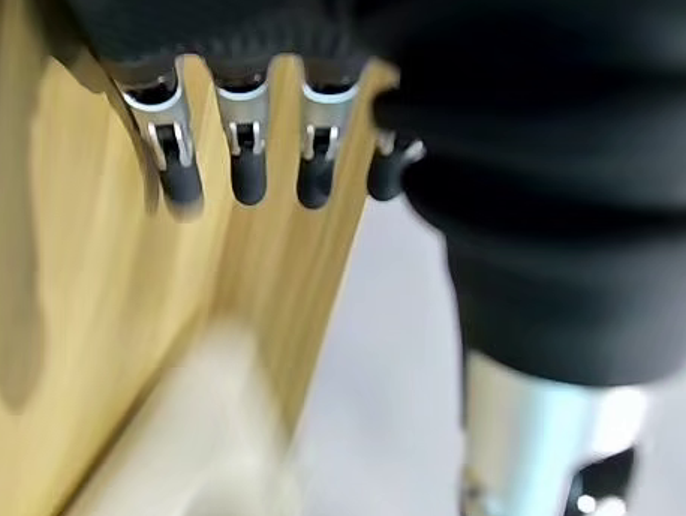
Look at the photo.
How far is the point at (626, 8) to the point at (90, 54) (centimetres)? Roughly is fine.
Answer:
11 centimeters
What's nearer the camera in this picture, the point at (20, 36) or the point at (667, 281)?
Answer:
the point at (667, 281)
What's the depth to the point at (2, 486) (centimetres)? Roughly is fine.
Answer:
12 centimeters
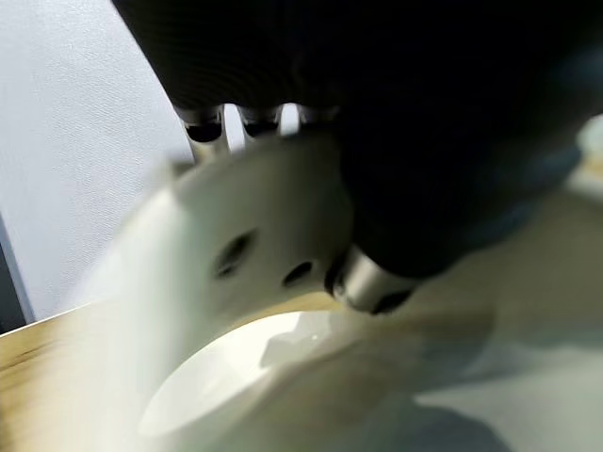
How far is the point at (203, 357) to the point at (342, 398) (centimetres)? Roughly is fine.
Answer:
6 centimeters
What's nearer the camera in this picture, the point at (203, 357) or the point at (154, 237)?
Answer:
the point at (154, 237)
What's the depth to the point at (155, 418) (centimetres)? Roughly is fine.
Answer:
12 centimeters
